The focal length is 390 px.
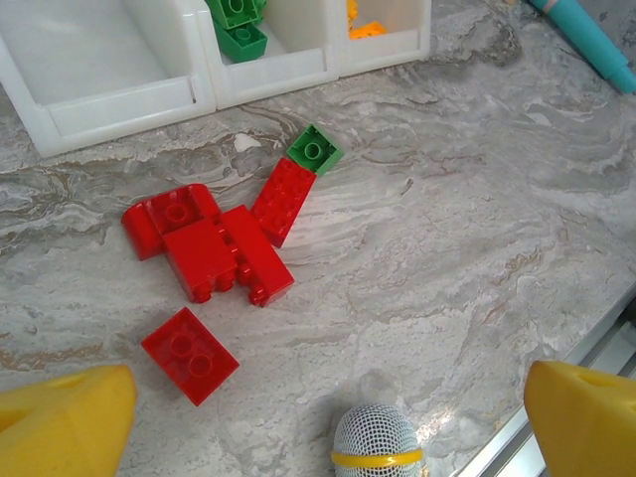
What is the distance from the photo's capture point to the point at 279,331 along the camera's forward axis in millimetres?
266

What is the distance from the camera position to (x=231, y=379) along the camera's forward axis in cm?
24.4

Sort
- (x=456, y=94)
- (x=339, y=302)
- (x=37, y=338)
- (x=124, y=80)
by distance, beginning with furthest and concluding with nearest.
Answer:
1. (x=456, y=94)
2. (x=124, y=80)
3. (x=339, y=302)
4. (x=37, y=338)

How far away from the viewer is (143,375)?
0.755ft

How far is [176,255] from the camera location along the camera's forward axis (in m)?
0.234

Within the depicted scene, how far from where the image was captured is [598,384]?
0.076m

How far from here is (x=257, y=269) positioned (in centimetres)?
24.6

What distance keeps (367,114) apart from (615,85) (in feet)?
1.399

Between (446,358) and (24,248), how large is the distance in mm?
297

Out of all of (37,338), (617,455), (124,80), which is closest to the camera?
(617,455)

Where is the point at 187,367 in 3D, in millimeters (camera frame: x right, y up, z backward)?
(-77, -72, -220)

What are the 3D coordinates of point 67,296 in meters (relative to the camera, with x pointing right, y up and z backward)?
(-0.156, -0.035, -0.235)

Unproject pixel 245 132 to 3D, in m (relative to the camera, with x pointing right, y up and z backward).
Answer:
(-0.065, 0.090, -0.328)

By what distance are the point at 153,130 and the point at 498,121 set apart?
36.3 centimetres

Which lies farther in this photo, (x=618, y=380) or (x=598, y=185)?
(x=598, y=185)

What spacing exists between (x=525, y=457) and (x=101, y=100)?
1.260ft

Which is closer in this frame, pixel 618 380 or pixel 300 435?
pixel 618 380

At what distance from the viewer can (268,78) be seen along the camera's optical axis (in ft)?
1.021

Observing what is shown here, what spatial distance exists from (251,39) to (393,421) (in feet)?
1.098

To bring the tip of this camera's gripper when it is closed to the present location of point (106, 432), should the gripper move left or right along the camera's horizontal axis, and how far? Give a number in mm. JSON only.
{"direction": "left", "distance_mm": 48}

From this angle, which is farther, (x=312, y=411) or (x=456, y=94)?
(x=456, y=94)

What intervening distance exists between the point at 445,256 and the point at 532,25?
1.470 ft

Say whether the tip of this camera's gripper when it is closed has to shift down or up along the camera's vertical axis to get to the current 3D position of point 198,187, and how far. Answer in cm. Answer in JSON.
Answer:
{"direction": "up", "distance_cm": 7.1}

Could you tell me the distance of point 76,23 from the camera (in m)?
0.320

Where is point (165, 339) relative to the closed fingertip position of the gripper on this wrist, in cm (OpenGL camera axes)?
(-9.2, -2.2, -13.0)

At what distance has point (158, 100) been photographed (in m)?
0.270

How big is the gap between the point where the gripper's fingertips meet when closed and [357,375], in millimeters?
187
